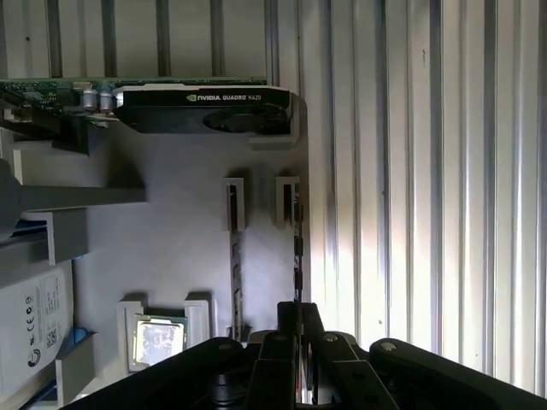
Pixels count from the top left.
**How far back from the lens is the silver hard drive at pixel (30, 316)? Answer in a sentence.**
Measured from the camera, the silver hard drive at pixel (30, 316) is 199 mm away.

**For the tall expansion card at pixel (171, 108) and point (343, 283), which is farther from the camera? Answer in a sentence.**
In terms of distance to the camera, between the tall expansion card at pixel (171, 108) and point (343, 283) the larger belongs to point (343, 283).

**Range to the processor chip at pixel (160, 337)? Answer in a sentence.**
The estimated depth of the processor chip at pixel (160, 337) from the camera is 236 mm.

**What's the distance to point (500, 117) from the camera position? Answer in a sentence.**
From the viewpoint of this photo, point (500, 117) is 246 mm away.

